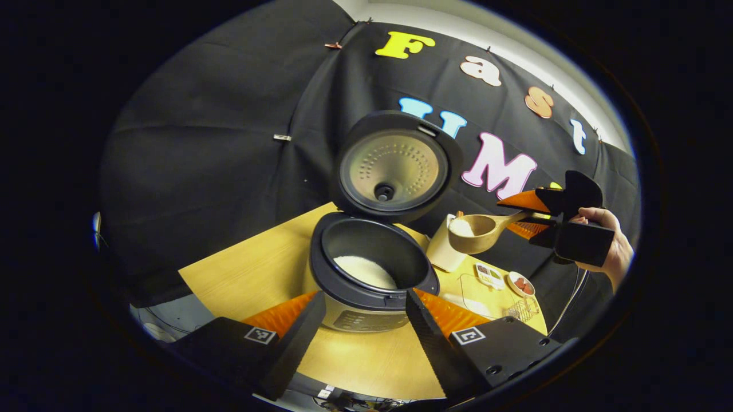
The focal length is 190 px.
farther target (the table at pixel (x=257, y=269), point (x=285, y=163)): Point (x=285, y=163)
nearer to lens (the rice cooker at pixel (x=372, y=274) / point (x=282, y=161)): The rice cooker at pixel (x=372, y=274)
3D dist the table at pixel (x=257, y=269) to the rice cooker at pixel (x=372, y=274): 25 cm
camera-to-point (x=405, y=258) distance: 37 cm
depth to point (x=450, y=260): 55 cm
